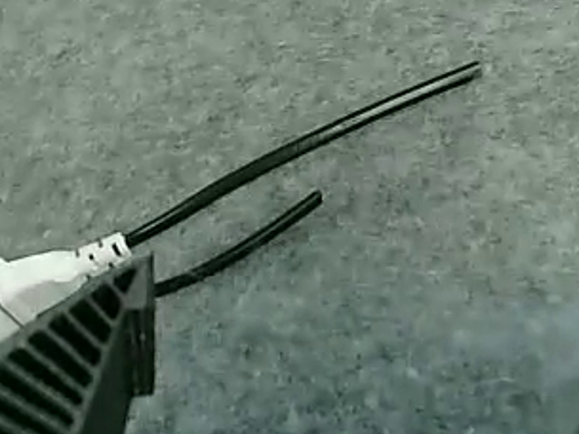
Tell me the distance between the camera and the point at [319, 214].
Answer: 26 centimetres
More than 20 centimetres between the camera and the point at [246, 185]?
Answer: yes
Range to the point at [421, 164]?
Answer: 27 centimetres
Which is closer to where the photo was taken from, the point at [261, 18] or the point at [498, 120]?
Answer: the point at [498, 120]
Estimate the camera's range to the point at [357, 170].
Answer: 27 centimetres
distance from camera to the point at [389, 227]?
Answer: 26 centimetres
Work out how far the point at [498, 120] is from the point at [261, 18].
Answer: 10 centimetres
